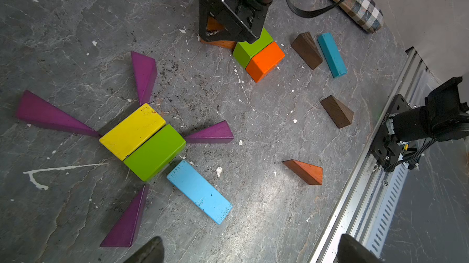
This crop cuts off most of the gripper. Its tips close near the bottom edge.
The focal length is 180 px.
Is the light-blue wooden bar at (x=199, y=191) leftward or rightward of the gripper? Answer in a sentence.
In the photo, the light-blue wooden bar at (x=199, y=191) is found to the left of the gripper.
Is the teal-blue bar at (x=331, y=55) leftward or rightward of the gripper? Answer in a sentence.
In the photo, the teal-blue bar at (x=331, y=55) is found to the right of the gripper.
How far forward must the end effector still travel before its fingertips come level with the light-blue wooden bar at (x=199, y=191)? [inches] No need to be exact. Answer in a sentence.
The along-axis distance from the fingertips to the light-blue wooden bar at (x=199, y=191) works out to 4 in.
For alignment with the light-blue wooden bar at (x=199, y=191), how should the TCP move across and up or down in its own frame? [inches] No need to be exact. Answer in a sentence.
To center the light-blue wooden bar at (x=199, y=191) on the tool axis, the gripper moves 2 in left and 2 in down.
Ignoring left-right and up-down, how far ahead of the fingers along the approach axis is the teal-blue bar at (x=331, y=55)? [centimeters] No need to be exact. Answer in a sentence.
Looking down the gripper's axis, the fingertips are behind the teal-blue bar at (x=331, y=55) by 34 cm.
